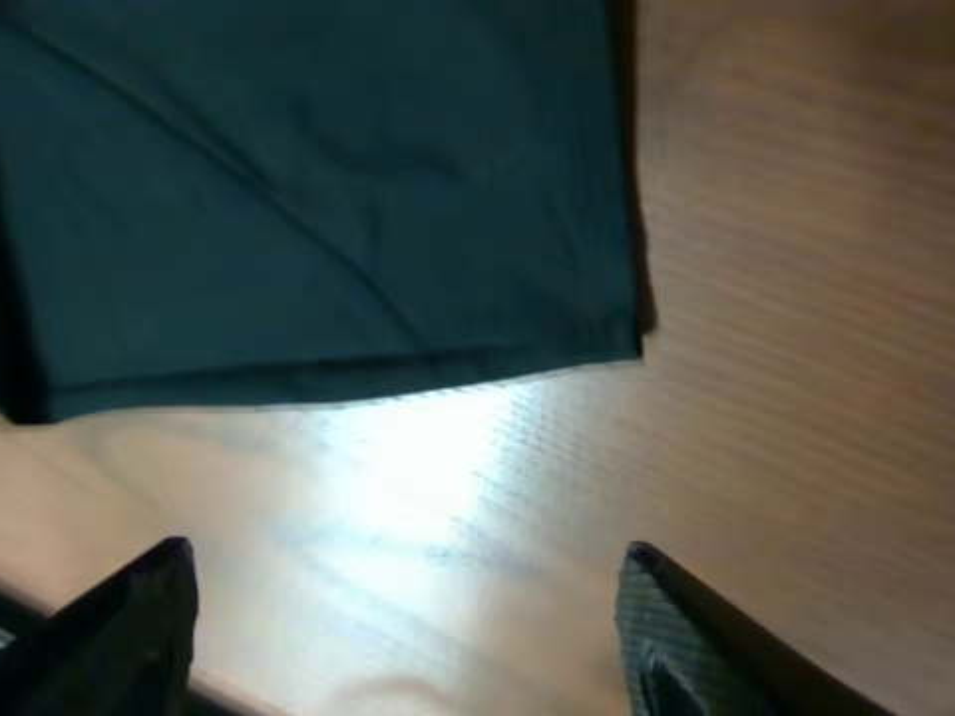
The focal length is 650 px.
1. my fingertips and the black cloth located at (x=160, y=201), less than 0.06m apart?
no
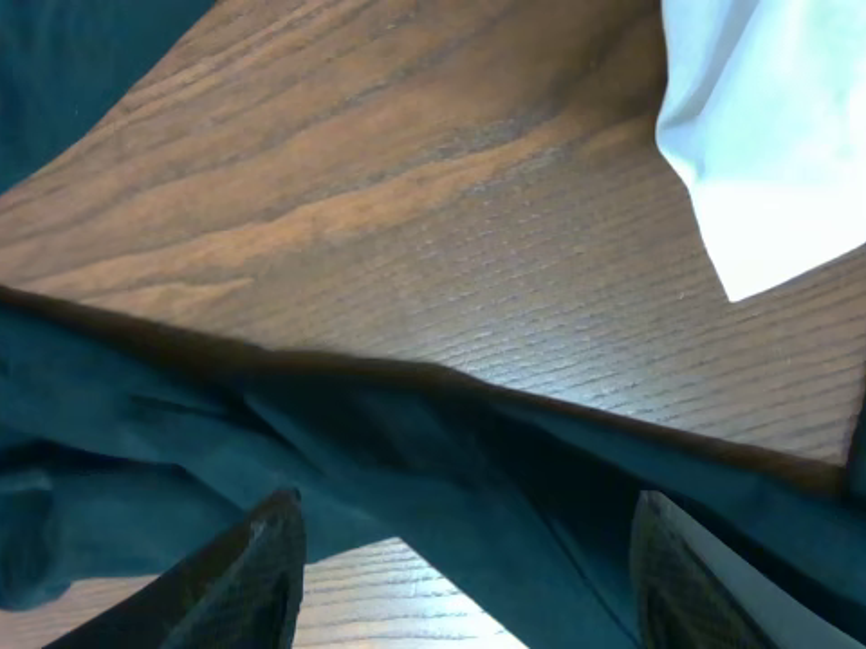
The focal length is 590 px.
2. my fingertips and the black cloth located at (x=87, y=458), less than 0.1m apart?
no
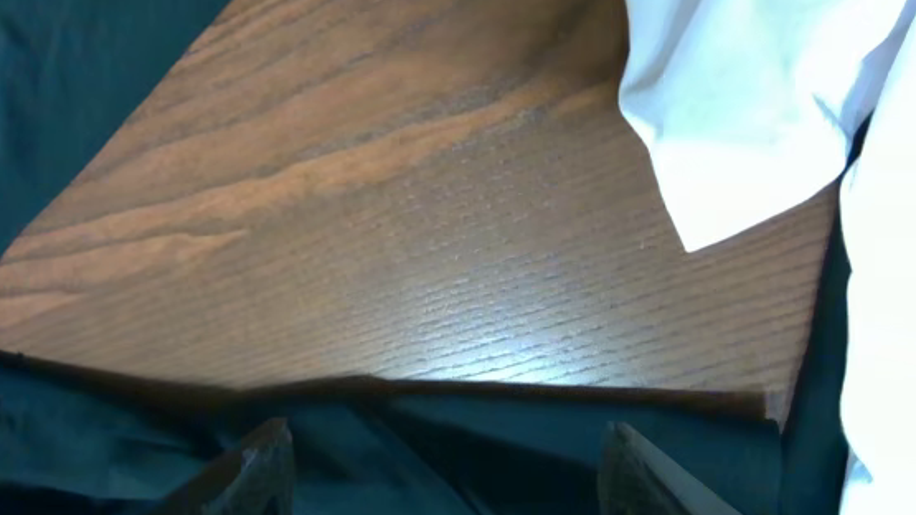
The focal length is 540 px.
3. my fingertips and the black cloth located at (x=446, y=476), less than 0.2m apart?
yes
